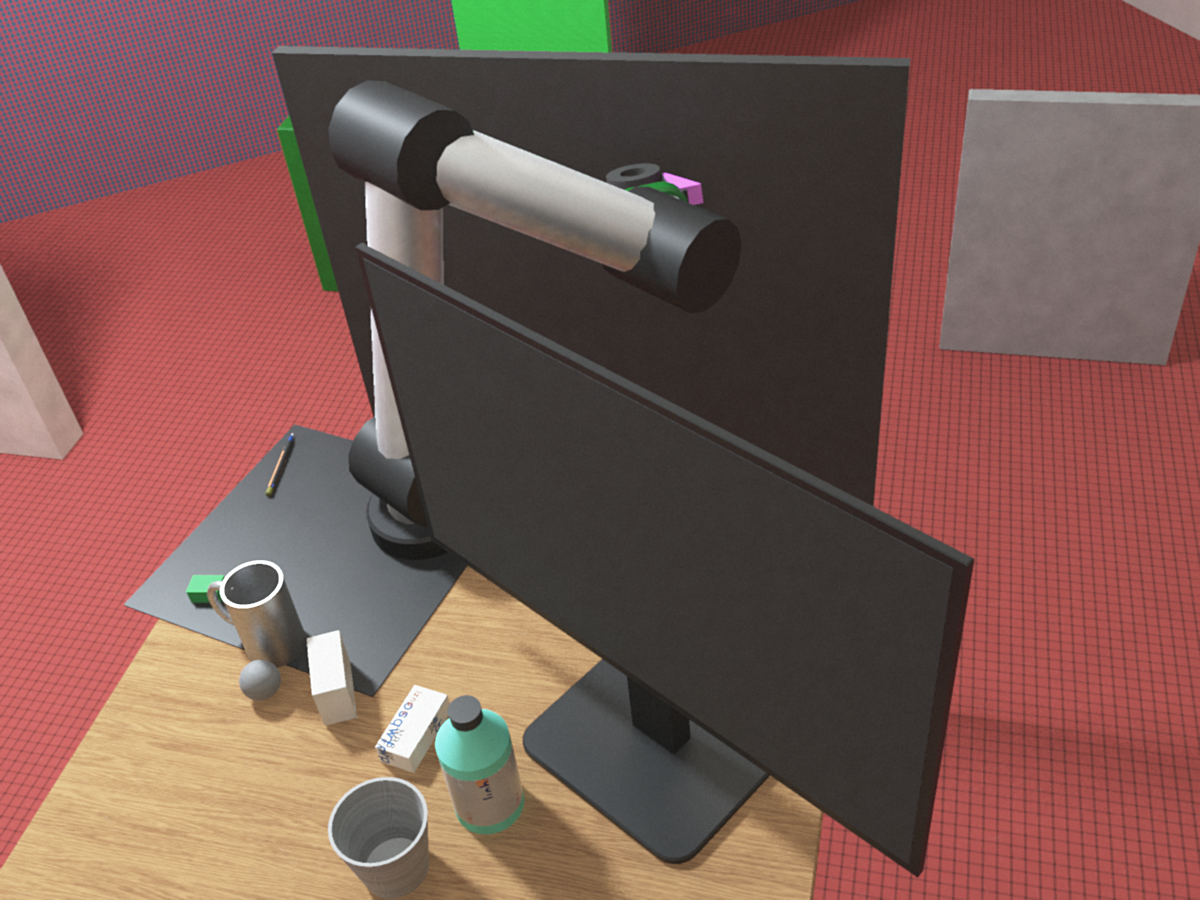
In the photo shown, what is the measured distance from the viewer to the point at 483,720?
3.672 ft

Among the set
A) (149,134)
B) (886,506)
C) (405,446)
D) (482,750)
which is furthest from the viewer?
(149,134)

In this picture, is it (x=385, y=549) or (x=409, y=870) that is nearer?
(x=409, y=870)

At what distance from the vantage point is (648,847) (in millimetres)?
1150

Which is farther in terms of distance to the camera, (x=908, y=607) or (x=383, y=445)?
(x=383, y=445)

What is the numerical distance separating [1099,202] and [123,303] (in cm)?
244.9

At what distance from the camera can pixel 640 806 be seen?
3.874 feet

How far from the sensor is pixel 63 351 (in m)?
3.218

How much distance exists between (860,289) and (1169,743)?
1044mm

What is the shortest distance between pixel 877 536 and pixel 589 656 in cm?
59.2

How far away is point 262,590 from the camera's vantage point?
1363 mm

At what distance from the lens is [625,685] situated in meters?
1.287

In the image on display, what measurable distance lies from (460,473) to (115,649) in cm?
154.8

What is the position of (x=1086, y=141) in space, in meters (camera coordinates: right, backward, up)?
(0.970, -2.483, 0.615)

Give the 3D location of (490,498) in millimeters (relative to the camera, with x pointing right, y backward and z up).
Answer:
(-103, -1168, -45)

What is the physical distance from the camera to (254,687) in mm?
1299

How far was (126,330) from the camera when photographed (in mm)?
3263
